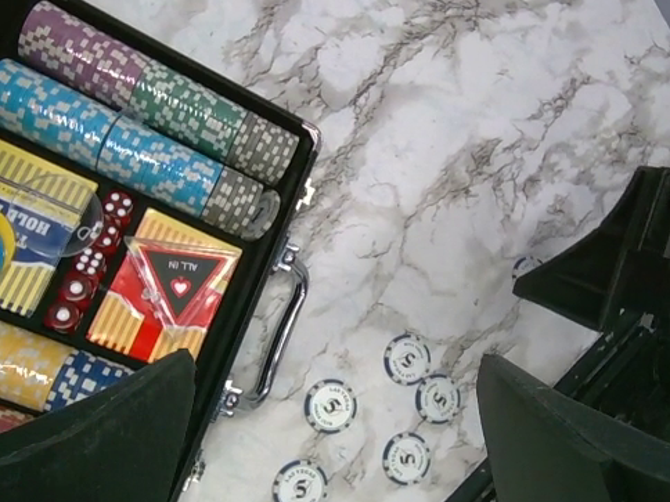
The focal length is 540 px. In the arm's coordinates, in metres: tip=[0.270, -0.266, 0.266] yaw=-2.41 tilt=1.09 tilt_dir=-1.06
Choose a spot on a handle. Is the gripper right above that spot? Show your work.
Handle: pixel (236, 400)
Going straight down, the gripper lands at: (218, 383)
Offset right in the image ≈ 0.013 m
Offset up in the image ≈ -0.011 m
Image right, in the arm's axes = (cos(yaw), sin(yaw)) = (cos(-2.41), sin(-2.41)) = (-0.744, -0.668)
Image up, in the arm's axes = (-sin(yaw), cos(yaw)) = (0.668, -0.744)
Move = offset right × image right + offset up × image up = 0.013 × (-0.744, -0.668) + (-0.011) × (0.668, -0.744) = (-0.017, -0.001) m
New position = tip + move = (0.270, -0.266) + (-0.017, -0.001) = (0.253, -0.267) m
Distance to move = √((-0.017)² + (-0.001)²) = 0.017 m
Lined up (within 0.02 m)? 0.017 < 0.02, so yes
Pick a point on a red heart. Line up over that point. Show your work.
Red heart: pixel (180, 285)
Going straight down, the gripper lands at: (218, 383)
Offset right in the image ≈ -0.027 m
Offset up in the image ≈ 0.060 m
Image right, in the arm's axes = (cos(yaw), sin(yaw)) = (cos(-2.41), sin(-2.41)) = (-0.744, -0.668)
Image up, in the arm's axes = (-sin(yaw), cos(yaw)) = (0.668, -0.744)
Move = offset right × image right + offset up × image up = -0.027 × (-0.744, -0.668) + 0.060 × (0.668, -0.744) = (0.060, -0.027) m
New position = tip + move = (0.270, -0.266) + (0.060, -0.027) = (0.330, -0.293) m
Distance to move = √(0.060² + (-0.027)²) = 0.066 m
Lined up before moving (within 0.02 m)? 0.066 ≥ 0.02, so no
